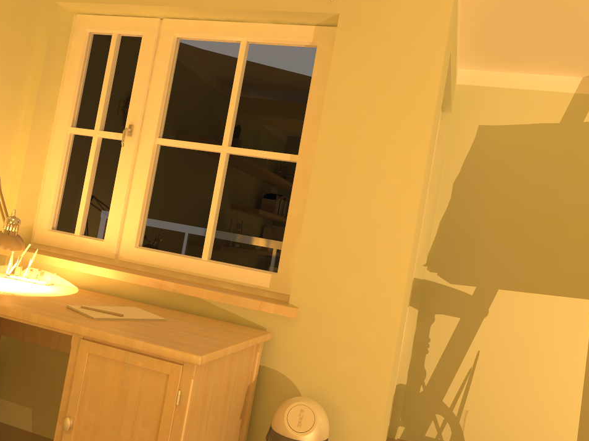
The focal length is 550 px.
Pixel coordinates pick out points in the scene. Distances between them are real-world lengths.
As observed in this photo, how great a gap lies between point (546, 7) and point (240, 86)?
4.88ft

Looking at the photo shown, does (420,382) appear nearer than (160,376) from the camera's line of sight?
No

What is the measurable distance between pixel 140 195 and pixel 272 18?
3.44ft

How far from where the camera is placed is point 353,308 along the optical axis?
221 cm

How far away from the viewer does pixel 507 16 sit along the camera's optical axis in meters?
2.75

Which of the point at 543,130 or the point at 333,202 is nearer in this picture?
the point at 333,202

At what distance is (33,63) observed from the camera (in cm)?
276

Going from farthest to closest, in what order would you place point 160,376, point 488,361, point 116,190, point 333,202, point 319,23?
point 488,361 → point 116,190 → point 319,23 → point 333,202 → point 160,376

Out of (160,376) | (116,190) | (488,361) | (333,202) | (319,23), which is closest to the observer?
(160,376)

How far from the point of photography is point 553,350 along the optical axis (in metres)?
3.26

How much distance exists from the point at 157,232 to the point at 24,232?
74cm

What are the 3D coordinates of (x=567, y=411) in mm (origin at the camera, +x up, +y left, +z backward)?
(-1120, -1597, -3212)

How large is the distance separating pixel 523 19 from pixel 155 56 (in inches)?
72.9

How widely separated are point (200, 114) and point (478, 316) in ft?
6.82

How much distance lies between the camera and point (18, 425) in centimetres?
260

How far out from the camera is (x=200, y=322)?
220 cm

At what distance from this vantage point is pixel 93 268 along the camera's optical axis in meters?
2.51

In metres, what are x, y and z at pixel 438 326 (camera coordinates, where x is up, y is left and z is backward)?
(-0.67, -0.91, -3.45)

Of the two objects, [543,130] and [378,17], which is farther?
[543,130]

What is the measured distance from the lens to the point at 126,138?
8.94 ft

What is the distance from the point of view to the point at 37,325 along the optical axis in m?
1.82

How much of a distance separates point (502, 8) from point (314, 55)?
3.19 feet

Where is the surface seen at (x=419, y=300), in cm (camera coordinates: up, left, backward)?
(-51, -79, -347)
